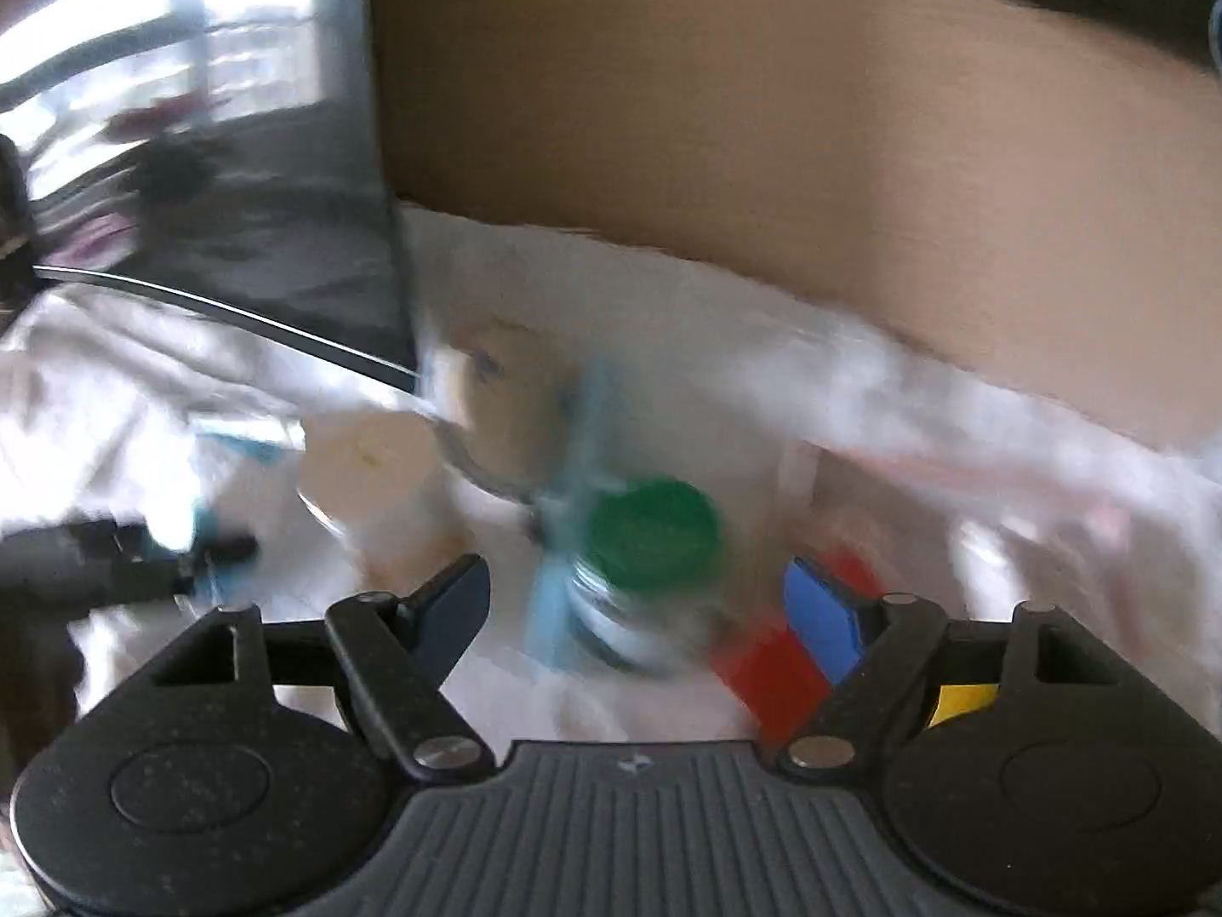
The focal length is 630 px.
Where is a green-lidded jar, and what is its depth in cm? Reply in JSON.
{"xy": [648, 569], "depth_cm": 25.6}
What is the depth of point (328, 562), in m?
0.343
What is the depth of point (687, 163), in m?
0.336
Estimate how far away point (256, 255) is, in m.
0.332
